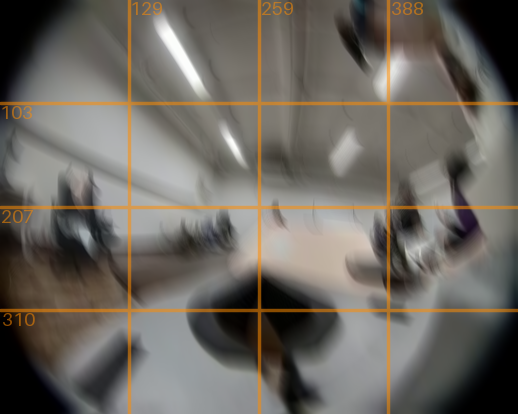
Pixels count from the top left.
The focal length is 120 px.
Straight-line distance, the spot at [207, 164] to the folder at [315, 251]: 4.6 metres.
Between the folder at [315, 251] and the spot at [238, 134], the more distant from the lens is the spot at [238, 134].
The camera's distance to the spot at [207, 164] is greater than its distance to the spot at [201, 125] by 1.3 metres.
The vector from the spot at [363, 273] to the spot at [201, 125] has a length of 3.9 metres.
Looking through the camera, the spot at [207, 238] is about 3.4 metres away.
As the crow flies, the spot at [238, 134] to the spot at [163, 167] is 2.2 metres.
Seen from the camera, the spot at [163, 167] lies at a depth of 2.5 metres.
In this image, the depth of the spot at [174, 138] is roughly 2.6 metres.
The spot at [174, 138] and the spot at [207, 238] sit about 2.9 metres from each other.
